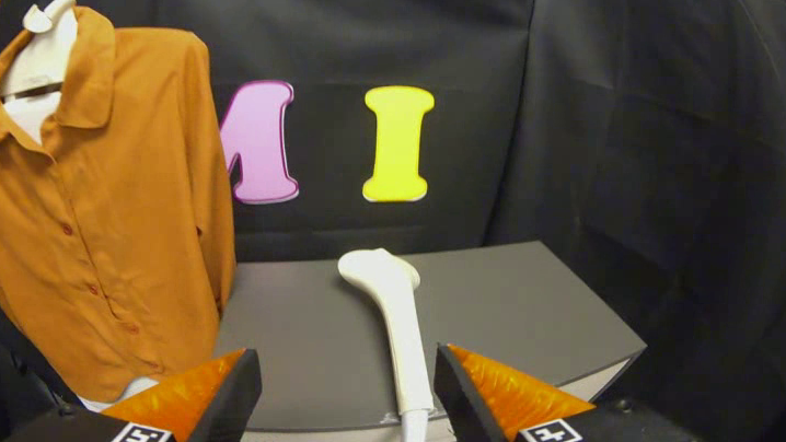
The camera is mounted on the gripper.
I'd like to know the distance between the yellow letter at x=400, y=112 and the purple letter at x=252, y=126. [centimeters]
33.7

